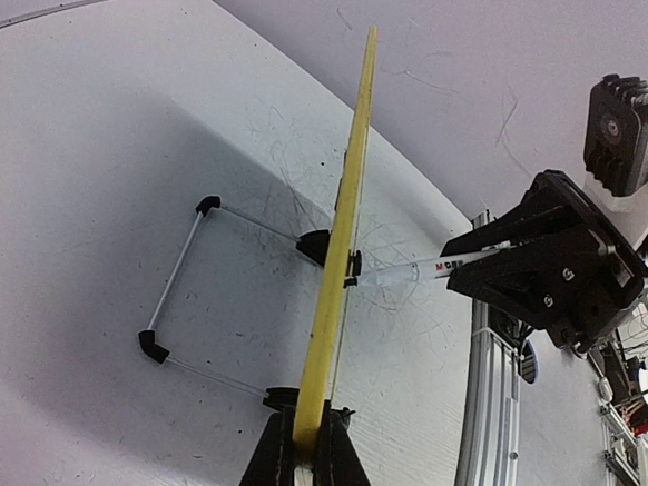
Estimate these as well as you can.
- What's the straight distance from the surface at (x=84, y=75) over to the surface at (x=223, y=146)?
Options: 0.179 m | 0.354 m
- 0.179 m
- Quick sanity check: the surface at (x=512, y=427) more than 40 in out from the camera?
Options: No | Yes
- No
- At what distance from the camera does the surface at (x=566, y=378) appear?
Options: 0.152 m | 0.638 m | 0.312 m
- 0.638 m
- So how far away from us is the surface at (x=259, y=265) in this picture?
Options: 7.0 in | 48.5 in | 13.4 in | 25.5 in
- 13.4 in
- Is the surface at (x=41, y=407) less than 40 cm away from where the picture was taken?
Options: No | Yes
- Yes
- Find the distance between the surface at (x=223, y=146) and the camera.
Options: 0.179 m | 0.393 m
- 0.393 m
